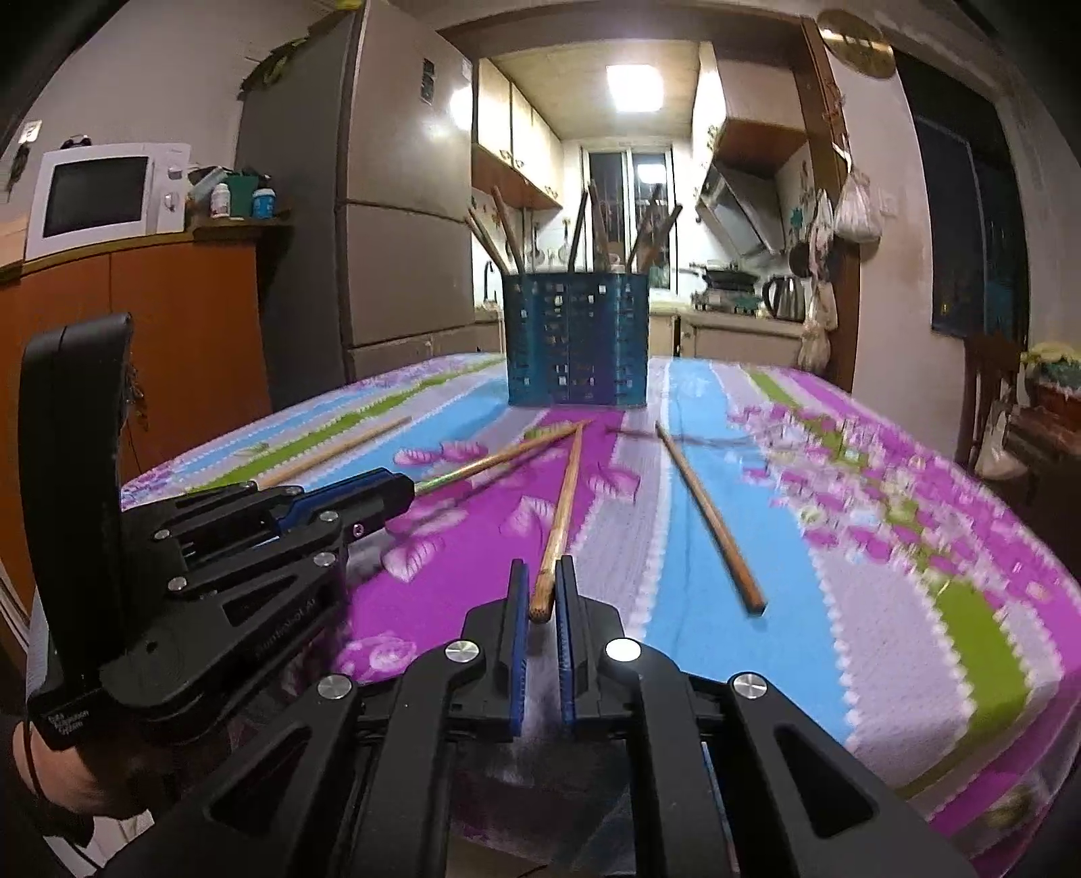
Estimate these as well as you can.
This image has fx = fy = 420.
If you had to point to where the fridge seen at 358,135 isn't, would you point left or right of centre?
=> Right.
If the fridge seen at 358,135 were pushed sideways toward the image's middle, would it go left or right?
=> Right.
